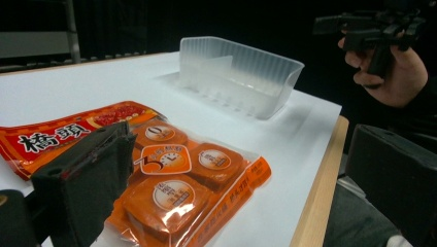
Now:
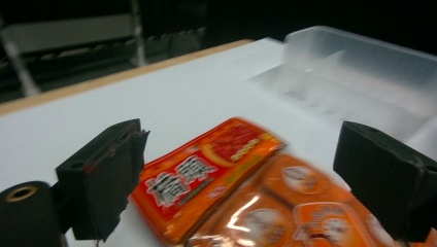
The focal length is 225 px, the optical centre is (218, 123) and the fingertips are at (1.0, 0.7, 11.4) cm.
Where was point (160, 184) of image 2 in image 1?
[34, 139]
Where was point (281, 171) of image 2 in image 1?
[146, 129]
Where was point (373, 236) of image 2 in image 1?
[198, 161]
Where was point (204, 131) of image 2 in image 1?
[94, 108]
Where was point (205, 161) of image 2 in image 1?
[86, 126]
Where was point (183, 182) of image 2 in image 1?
[59, 138]
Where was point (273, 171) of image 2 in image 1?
[139, 129]
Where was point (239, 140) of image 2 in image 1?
[124, 114]
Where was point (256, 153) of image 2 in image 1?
[134, 121]
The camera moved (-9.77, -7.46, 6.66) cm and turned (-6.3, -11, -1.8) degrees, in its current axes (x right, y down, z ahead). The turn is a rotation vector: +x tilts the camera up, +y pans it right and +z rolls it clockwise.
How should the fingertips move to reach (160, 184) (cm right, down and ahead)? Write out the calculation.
Match in image 1: (34, 139)
Lens distortion: small
With the camera's turn undone = (34, 139) rotated by (6.3, 11, 1.8) degrees = (97, 109)
Shift in y = 109 - 184 = -75 px
Pixels from centre = 109 - 123 = -14 px
Depth = (focal length * move down - pixels from centre * move ahead) / shift = (225 * (-7.46) - (-14) * 6.66) / (-75) = (-1678.5 - (-93.24)) / (-75) = -1585.26 / (-75) = 21.1 cm
Right of the camera = (x - centre x) * depth / focal length = (160 - 218) * 21.1 / 225 = -5.4 cm
Down from the camera = (y - centre y) * depth / focal length = (184 - 123) * 21.1 / 225 = 5.7 cm
Offset = (right, down, depth) - fingertips = (-5.4, 5.7, 21.1) - (1.0, 0.7, 11.4) = (-6.4, 5.0, 9.7) cm
Would closing now pinch that exact spot? no
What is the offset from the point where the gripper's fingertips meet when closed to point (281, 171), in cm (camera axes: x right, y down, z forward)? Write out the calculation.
Match in image 1: (146, 129)
Lens distortion: small
With the camera's turn undone = (146, 129) rotated by (6.3, 11, 1.8) degrees = (191, 103)
Shift in x = 191 - 281 = -90 px
Pixels from centre = 191 - 218 = -27 px
Depth = (focal length * move right - pixels from centre * move ahead) / shift = (225 * (-9.77) - (-27) * 6.66) / (-90) = (-2198.25 - (-179.82)) / (-90) = -2018.43 / (-90) = 22.4 cm
Right of the camera = (x - centre x) * depth / focal length = (281 - 218) * 22.4 / 225 = 6.3 cm
Down from the camera = (y - centre y) * depth / focal length = (171 - 123) * 22.4 / 225 = 4.8 cm
Offset = (right, down, depth) - fingertips = (6.3, 4.8, 22.4) - (1.0, 0.7, 11.4) = (5.3, 4.1, 11.0) cm
Would closing now pinch that exact spot? no
